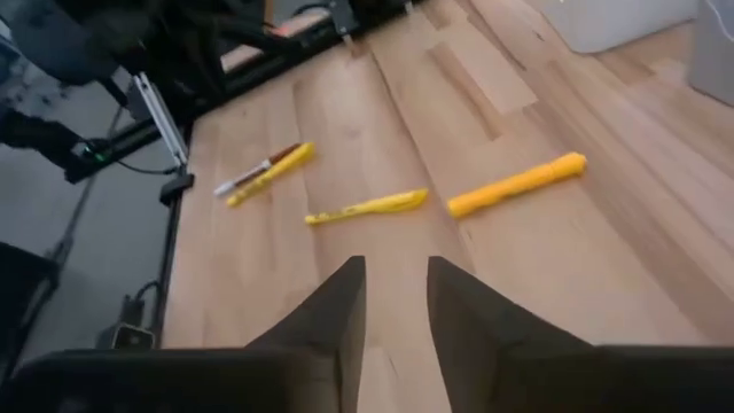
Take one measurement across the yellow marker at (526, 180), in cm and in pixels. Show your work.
Actual size ≈ 12.0 cm
Edges: (449, 209), (585, 159)
Apparent size = √((585 − 449)² + (209 − 159)²) = 145 px
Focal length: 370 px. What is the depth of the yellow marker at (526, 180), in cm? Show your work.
Distance from the camera = focal length × actual size ÷ apparent size = 370 × 12.0 ÷ 145 = 30.6 cm
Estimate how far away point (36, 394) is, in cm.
3.5
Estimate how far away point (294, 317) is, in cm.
6.7
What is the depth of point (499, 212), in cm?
32.8
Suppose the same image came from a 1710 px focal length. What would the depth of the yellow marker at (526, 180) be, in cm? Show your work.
Distance from the camera = focal length × actual size ÷ apparent size = 1710 × 12.0 ÷ 145 = 141.5 cm
